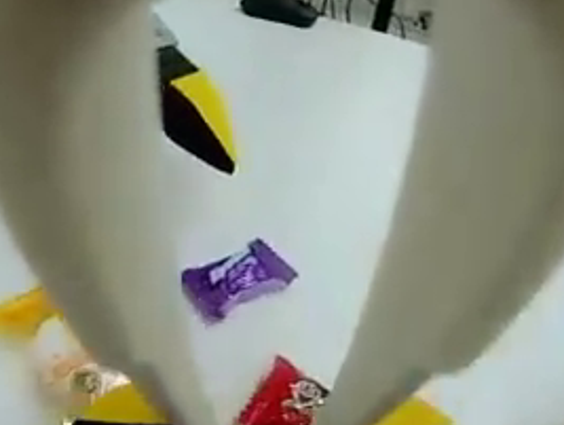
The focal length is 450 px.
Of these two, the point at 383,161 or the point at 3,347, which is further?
the point at 383,161

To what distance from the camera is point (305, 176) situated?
10.17 inches

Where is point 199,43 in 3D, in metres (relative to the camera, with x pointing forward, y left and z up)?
(0.402, 0.078, 0.162)

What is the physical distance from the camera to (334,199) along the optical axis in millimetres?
246

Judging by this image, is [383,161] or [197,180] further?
[383,161]

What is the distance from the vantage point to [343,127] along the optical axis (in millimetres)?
319

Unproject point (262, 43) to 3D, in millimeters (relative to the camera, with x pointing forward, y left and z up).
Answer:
(433, 18, 172)

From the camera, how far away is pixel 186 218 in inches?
8.20

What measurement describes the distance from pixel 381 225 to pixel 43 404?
183mm

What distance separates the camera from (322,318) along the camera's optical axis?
0.180m

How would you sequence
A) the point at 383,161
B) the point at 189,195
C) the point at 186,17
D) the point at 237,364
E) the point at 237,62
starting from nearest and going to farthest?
the point at 237,364, the point at 189,195, the point at 383,161, the point at 237,62, the point at 186,17

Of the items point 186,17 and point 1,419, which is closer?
point 1,419

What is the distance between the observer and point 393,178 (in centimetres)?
27.9

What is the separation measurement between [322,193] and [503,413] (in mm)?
150

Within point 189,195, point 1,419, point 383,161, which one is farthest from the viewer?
point 383,161

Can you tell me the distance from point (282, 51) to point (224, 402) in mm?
359

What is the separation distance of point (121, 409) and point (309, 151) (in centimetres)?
21.8

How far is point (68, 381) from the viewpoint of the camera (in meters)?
0.118

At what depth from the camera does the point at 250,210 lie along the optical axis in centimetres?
22.4

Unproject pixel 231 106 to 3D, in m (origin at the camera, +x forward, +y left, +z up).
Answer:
(0.308, 0.036, 0.075)

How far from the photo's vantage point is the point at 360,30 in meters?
0.564

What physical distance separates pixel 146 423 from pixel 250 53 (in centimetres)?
37.4
